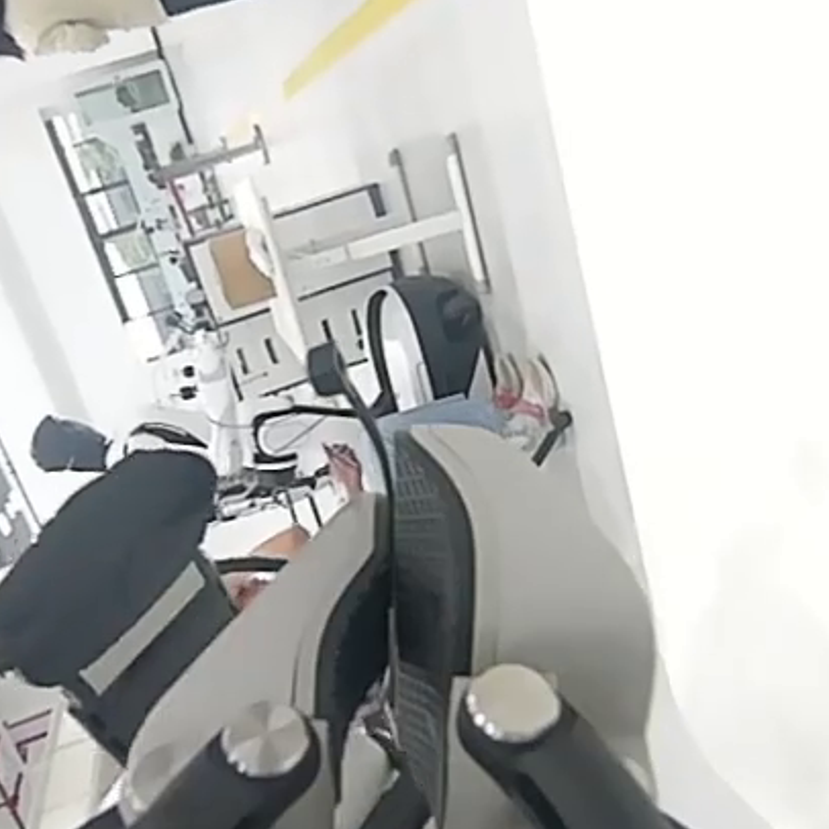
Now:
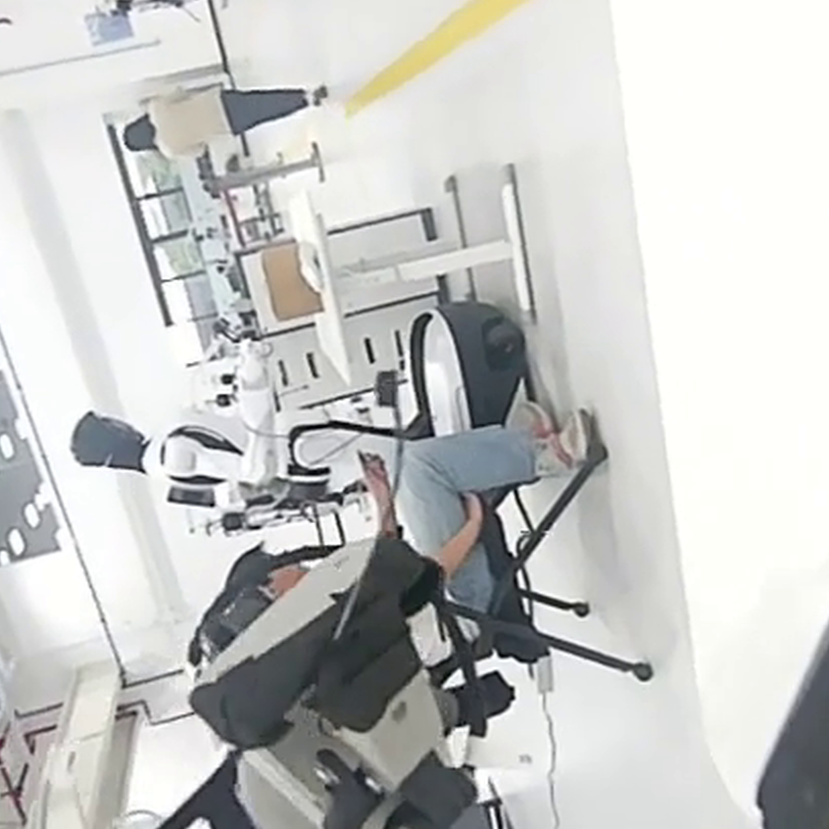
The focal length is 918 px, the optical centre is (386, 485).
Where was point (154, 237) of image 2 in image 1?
[103, 233]
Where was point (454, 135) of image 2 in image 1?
[394, 109]
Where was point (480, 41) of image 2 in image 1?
[414, 10]
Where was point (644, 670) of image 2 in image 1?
hidden
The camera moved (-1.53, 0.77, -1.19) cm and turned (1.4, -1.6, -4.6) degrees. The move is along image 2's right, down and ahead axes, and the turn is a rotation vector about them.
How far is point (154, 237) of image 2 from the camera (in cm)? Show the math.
Match in image 1: (103, 233)
Lens distortion: small
Without the rotation = (103, 233) rotated by (-1.4, 1.6, 4.6) degrees = (152, 238)
Parallax in x = 152 - 154 = -2 px, too small to triangulate
Estimated depth: about 670.7 cm
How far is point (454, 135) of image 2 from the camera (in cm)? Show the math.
Match in image 1: (394, 109)
Lens distortion: small
Without the rotation = (394, 109) rotated by (-1.4, 1.6, 4.6) degrees = (448, 137)
Parallax in x = 448 - 454 = -6 px, too small to triangulate
Estimated depth: about 311.9 cm
